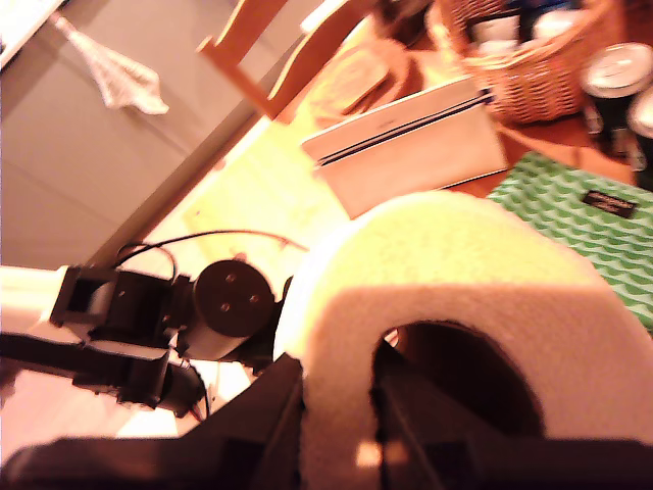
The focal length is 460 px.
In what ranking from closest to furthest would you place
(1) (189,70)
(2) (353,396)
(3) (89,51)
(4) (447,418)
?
(4) (447,418) → (2) (353,396) → (3) (89,51) → (1) (189,70)

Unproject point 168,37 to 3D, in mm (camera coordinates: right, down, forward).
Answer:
(-792, -1011, 2232)

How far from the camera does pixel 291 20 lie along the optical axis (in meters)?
2.430

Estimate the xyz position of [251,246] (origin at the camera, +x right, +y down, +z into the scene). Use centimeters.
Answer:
(-13.7, -0.2, 77.2)

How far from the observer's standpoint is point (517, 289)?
0.342ft

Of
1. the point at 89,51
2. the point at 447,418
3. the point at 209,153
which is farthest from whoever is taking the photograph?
the point at 209,153

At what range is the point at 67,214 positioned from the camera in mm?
2567

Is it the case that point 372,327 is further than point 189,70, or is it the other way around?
point 189,70

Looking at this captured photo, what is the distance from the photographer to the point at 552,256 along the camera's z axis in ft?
0.349

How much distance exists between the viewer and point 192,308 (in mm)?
338

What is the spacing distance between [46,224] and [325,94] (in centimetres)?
238.0

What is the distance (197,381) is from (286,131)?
47.3 cm

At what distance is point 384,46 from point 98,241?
8.274ft

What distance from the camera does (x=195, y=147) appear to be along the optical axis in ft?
8.674

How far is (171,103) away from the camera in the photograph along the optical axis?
2445 millimetres

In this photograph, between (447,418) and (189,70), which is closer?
(447,418)

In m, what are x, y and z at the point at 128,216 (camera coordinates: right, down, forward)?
(-1.208, -0.180, 2.724)

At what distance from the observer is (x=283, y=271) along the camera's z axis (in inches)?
27.91

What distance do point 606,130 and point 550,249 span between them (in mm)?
469

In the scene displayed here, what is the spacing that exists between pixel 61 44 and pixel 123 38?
26.4cm

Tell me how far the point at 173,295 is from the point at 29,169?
244.0 cm

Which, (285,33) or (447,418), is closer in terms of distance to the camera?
(447,418)

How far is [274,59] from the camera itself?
2524mm
